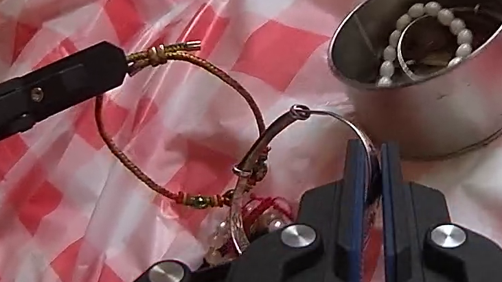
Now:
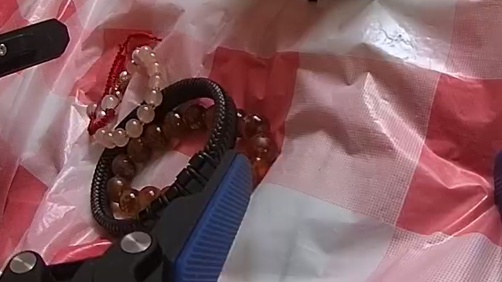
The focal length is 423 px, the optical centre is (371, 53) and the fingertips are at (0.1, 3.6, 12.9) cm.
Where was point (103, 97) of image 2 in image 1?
[190, 215]
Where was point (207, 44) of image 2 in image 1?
[294, 191]
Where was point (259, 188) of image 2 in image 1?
out of view
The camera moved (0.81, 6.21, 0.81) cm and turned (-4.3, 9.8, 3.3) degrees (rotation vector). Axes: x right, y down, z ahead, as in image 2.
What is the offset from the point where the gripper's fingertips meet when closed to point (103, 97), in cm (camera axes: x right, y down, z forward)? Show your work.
Match in image 1: (190, 215)
Lens distortion: too large to triangulate
Depth by eye ≈ 19.4 cm
Right of the camera ≈ -14.4 cm
Down from the camera ≈ 2.3 cm
Offset = (right, down, depth) - fingertips = (-14.4, 2.3, 19.4) - (0.1, 3.6, 12.9) = (-14.5, -1.3, 6.5) cm
Between the fingers? no
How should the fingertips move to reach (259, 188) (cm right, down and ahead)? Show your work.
Match in image 1: out of view, so can't triangulate
Depth by eye ≈ 14.0 cm
Right of the camera ≈ -3.9 cm
Down from the camera ≈ 4.7 cm
Offset = (right, down, depth) - fingertips = (-3.9, 4.7, 14.0) - (0.1, 3.6, 12.9) = (-4.0, 1.1, 1.1) cm
Between the fingers? maybe
